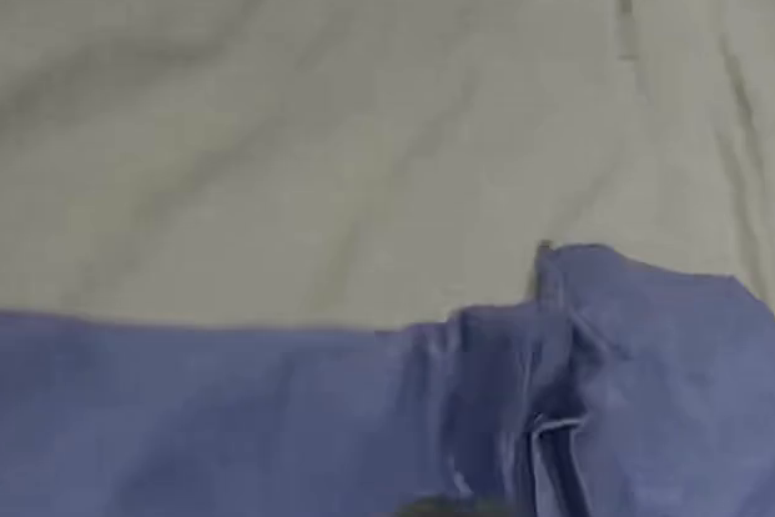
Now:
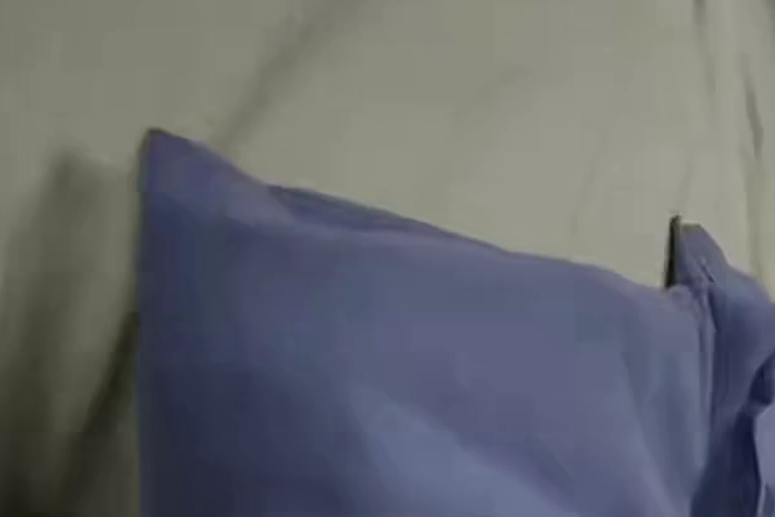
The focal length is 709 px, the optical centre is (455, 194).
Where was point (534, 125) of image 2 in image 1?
[266, 206]
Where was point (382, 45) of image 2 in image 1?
[39, 185]
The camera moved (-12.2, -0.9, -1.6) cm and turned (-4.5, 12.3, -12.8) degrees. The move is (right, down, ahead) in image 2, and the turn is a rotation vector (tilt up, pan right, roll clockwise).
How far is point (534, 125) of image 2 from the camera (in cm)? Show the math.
Same point in image 1: (266, 206)
Lens distortion: small
Without the rotation = (266, 206) rotated by (4.5, -12.3, 12.8) degrees = (99, 85)
Shift in x = 99 - 534 = -435 px
Pixels from centre = 99 - 455 = -356 px
Depth = (focal length * move right - pixels from centre * move ahead) / shift = (709 * (-12.2) - (-356) * (-1.6)) / (-435) = (-8649.8 - 569.6) / (-435) = -9219.4 / (-435) = 21.2 cm
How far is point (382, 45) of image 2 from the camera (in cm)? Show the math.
Same point in image 1: (39, 185)
Lens distortion: too large to triangulate
Depth by eye: about 15.5 cm
